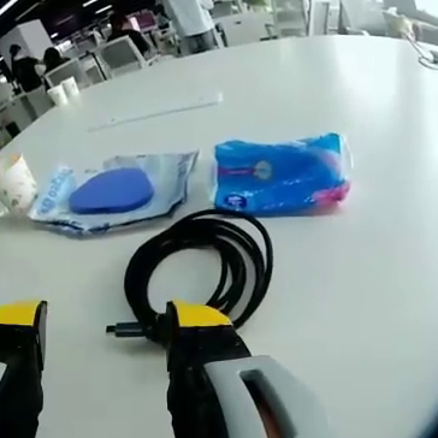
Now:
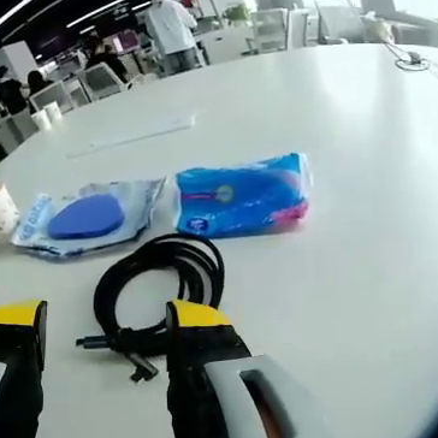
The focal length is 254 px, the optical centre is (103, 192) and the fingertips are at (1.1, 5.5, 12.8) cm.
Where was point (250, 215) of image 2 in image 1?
[291, 195]
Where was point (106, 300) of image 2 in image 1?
[137, 282]
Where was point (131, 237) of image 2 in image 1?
[164, 213]
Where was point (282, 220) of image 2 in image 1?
[323, 201]
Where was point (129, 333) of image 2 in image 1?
[165, 321]
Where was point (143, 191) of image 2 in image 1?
[175, 165]
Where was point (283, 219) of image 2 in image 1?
[324, 200]
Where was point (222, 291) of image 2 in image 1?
[271, 272]
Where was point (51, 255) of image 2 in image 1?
[73, 231]
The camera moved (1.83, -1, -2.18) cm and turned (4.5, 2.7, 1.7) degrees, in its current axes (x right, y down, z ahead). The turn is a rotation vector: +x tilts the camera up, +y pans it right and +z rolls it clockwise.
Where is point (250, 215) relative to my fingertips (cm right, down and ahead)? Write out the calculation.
In image 1: (291, 195)
Lens distortion: too large to triangulate
Depth by eye ~ 20.7 cm
Right of the camera ~ 13.7 cm
Down from the camera ~ 2.2 cm
From the fingertips = (right, down, depth) - fingertips = (13.7, 2.2, 20.7) - (1.1, 5.5, 12.8) = (12.6, -3.3, 7.9) cm
Between the fingers? no
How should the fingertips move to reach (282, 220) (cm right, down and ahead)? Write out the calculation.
In image 1: (323, 201)
Lens distortion: too large to triangulate
Depth by eye ~ 17.9 cm
Right of the camera ~ 15.4 cm
Down from the camera ~ 2.4 cm
From the fingertips = (right, down, depth) - fingertips = (15.4, 2.4, 17.9) - (1.1, 5.5, 12.8) = (14.3, -3.1, 5.1) cm
Between the fingers? no
